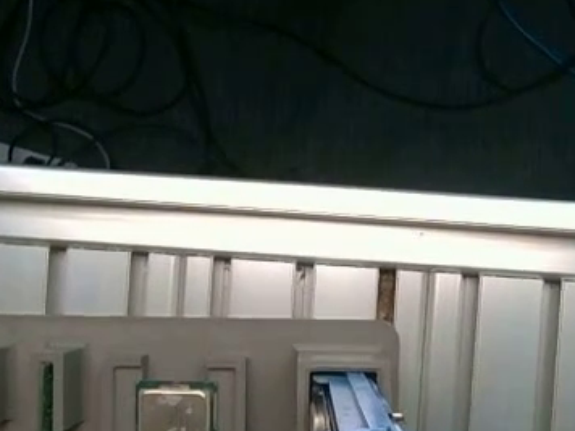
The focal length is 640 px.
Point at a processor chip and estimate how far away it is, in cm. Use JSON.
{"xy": [175, 410], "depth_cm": 28.8}
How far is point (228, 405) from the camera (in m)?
0.292
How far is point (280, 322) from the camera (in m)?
0.304
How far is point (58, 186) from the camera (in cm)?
30.6
